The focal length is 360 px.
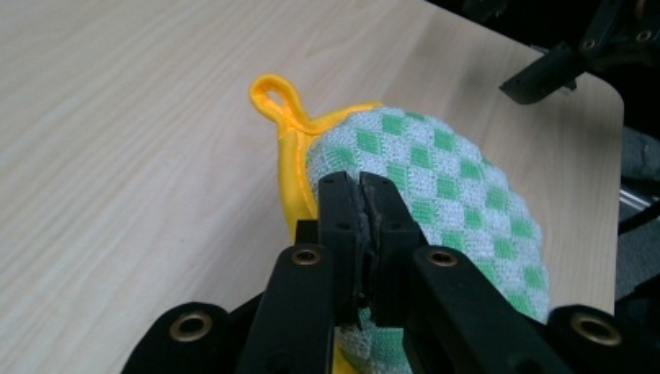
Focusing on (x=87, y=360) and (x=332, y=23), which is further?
(x=332, y=23)

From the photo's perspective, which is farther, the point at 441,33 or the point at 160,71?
the point at 441,33

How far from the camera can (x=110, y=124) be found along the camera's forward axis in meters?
0.226

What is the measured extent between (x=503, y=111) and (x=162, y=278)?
0.277 m

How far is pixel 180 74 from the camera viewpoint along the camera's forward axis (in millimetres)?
255

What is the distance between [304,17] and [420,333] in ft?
0.982

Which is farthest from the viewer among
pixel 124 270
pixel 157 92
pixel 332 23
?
pixel 332 23

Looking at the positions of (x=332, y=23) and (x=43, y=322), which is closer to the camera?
(x=43, y=322)

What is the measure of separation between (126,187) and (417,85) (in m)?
0.224

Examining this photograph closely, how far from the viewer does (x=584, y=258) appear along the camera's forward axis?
0.234m

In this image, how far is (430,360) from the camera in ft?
0.226

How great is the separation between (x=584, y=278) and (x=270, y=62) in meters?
0.264

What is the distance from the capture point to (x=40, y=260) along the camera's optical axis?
0.180 meters

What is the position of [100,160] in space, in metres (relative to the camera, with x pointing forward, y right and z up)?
(0.212, -0.140, 0.016)

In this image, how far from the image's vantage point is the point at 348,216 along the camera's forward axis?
0.284 feet

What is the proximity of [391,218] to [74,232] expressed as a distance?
186mm

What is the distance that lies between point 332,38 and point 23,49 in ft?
0.748

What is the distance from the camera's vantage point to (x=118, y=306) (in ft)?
0.576

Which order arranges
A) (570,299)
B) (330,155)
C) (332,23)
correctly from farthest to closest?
(332,23)
(570,299)
(330,155)

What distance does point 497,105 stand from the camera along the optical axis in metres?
0.294

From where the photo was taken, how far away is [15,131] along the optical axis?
213 mm

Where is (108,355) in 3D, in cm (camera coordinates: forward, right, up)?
(16.5, -10.5, -8.0)

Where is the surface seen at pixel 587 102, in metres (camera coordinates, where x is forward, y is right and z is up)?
(0.317, 0.229, 0.076)
